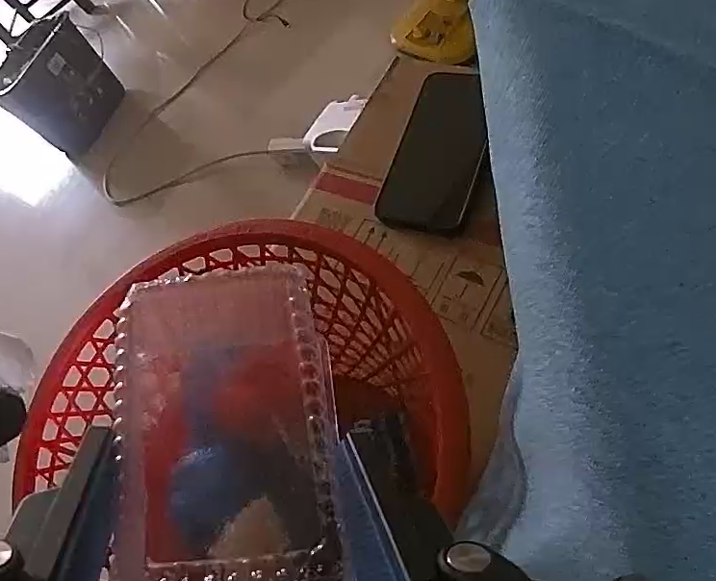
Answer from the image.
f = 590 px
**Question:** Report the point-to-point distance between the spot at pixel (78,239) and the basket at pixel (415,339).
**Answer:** Just about 1242 millimeters.

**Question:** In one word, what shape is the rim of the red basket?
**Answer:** Round

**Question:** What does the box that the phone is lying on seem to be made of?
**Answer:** It seems to be made of brown cardboard.

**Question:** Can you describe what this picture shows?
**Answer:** A gripper holds a clear plastic container over a red basket, next to a cardboard box with a dark phone on it and a light blue fabric on the right.

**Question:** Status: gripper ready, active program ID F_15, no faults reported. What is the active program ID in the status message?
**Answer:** The ID is F_15.

